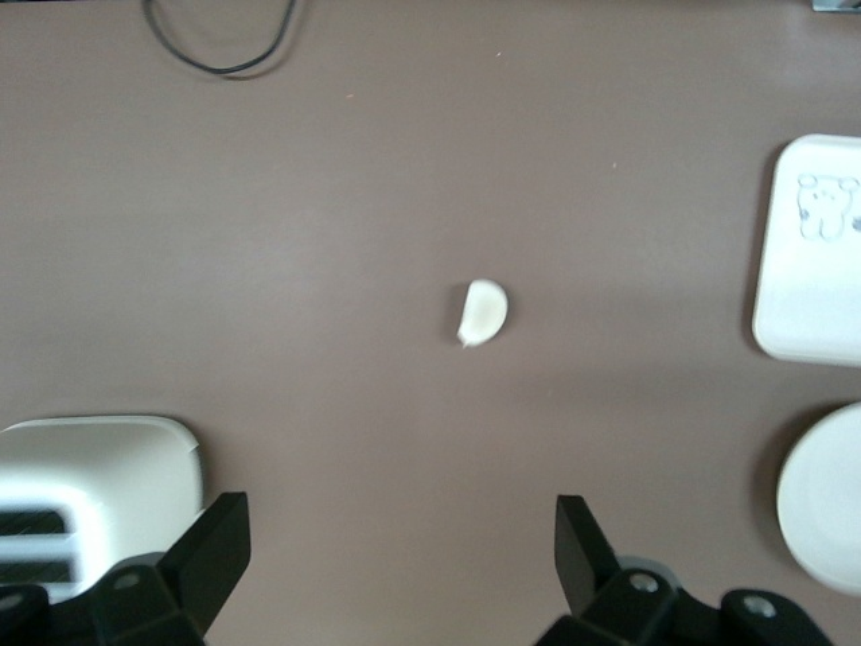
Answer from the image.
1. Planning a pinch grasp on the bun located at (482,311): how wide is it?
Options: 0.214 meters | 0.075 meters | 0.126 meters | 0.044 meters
0.044 meters
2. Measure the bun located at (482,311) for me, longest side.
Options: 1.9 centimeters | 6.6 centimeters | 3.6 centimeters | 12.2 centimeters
6.6 centimeters
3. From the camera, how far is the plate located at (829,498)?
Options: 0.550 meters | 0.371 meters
0.550 meters
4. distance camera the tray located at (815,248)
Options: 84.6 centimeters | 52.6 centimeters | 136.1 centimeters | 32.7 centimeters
52.6 centimeters
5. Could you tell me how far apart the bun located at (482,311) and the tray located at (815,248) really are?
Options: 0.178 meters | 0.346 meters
0.346 meters
